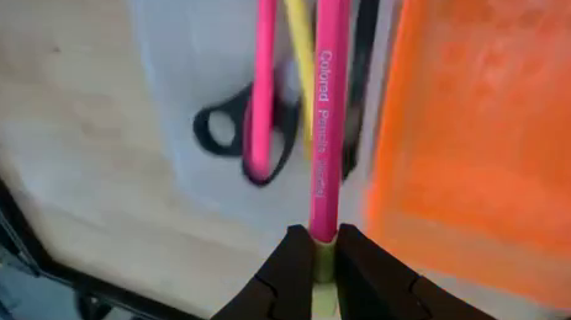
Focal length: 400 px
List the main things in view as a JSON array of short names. ["pink colored pencil in gripper", "another pink stick-shaped item", "yellow stick-shaped item", "black-handled scissors", "whitish container", "orange container", "light tabletop"]
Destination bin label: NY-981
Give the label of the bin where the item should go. NY-981
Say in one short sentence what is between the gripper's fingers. A pink colored pencil is between the gripper's fingers.
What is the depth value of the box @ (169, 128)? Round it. 31 centimeters
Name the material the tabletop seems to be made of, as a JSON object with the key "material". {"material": "wood"}
